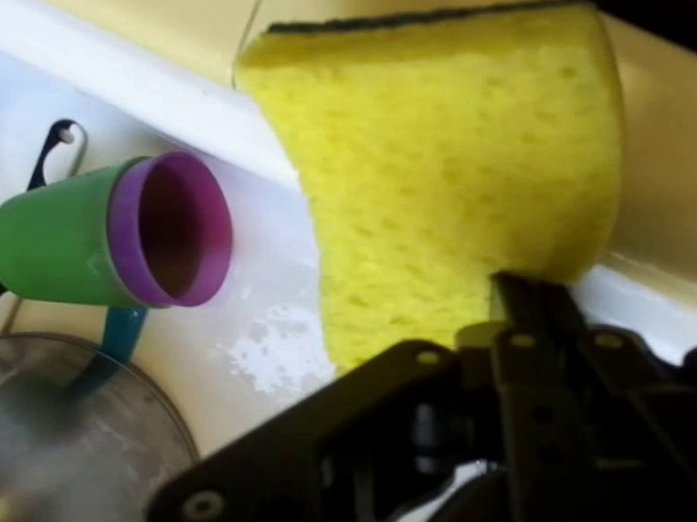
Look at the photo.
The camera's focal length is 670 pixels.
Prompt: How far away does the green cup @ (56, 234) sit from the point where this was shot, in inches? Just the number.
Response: 12.7

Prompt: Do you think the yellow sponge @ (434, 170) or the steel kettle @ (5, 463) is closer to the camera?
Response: yellow sponge

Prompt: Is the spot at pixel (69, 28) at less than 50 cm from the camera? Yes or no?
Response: Yes

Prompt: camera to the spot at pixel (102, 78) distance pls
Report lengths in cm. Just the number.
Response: 20.2

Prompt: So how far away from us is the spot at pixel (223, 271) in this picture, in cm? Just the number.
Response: 37.5

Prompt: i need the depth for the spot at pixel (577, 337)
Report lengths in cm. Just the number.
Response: 12.9

